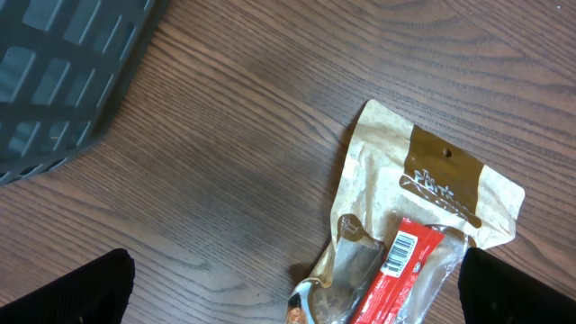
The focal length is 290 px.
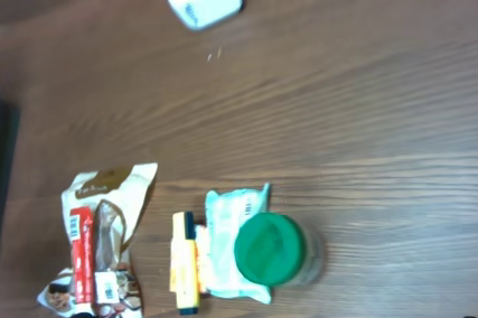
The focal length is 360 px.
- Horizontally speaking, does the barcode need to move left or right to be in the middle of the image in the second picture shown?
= right
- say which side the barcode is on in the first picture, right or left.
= right
